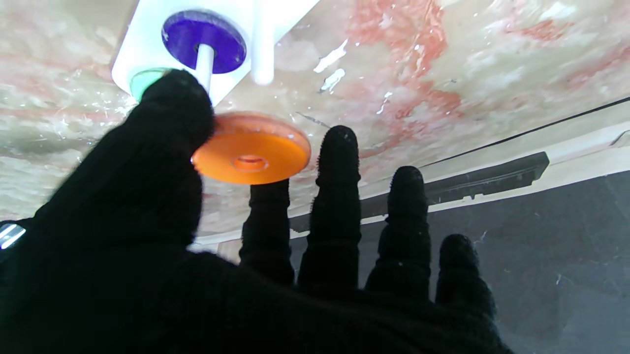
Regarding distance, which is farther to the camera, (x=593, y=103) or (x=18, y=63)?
(x=593, y=103)

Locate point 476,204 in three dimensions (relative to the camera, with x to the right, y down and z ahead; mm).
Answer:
(268, 52, 452)

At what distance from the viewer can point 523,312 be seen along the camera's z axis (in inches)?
13.65

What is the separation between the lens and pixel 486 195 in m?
0.45

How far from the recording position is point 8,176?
392mm

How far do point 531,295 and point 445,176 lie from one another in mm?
232

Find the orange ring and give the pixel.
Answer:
(252,155)

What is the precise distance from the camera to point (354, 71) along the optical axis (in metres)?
0.27

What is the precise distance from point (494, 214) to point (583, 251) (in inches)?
4.45

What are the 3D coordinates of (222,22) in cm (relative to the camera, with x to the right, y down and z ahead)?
(-6.5, -10.4, 18.4)

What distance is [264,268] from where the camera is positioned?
13.1cm

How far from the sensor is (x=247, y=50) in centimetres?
21.5

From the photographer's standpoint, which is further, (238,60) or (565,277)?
(565,277)

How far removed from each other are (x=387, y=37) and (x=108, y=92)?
0.862 feet

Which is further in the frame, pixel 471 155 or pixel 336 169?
pixel 471 155

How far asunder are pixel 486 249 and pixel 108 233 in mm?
475

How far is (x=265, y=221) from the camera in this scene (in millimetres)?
142

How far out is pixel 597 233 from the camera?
0.33 metres
